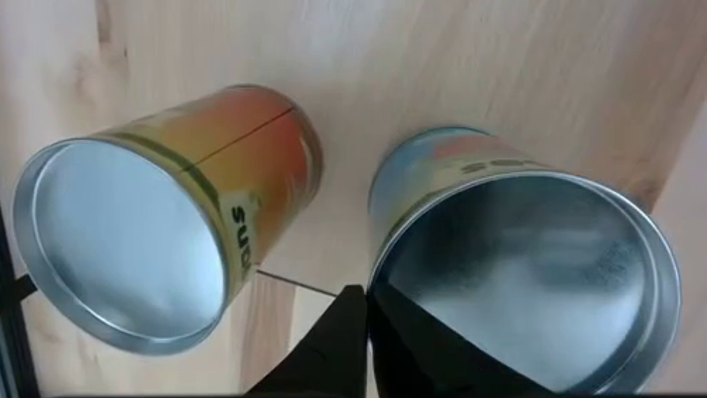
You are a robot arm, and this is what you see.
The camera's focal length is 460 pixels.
The point at x=377, y=103 sits 9.4 inches from the camera.
The point at x=522, y=100 has a depth from the camera of 8.9 inches.
Of the point at x=553, y=57 and the point at x=517, y=314, the more remote from the camera is the point at x=553, y=57.
Between the point at x=196, y=371 and the point at x=493, y=3, the one more in the foreground is the point at x=493, y=3.
The range from the camera to the point at x=220, y=383 is 12.9 inches.
The point at x=522, y=100 and the point at x=493, y=3 are 1.8 inches apart.
